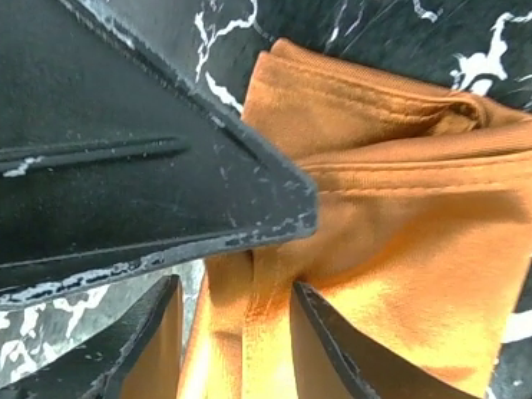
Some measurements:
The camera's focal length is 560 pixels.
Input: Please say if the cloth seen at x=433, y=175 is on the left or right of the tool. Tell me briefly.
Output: Right for the cloth.
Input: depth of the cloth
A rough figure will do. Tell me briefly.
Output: 5 inches from the camera.
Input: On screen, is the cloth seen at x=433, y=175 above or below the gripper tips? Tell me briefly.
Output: In the image, the cloth seen at x=433, y=175 is above the gripper tips.
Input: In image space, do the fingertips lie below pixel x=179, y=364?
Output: No.
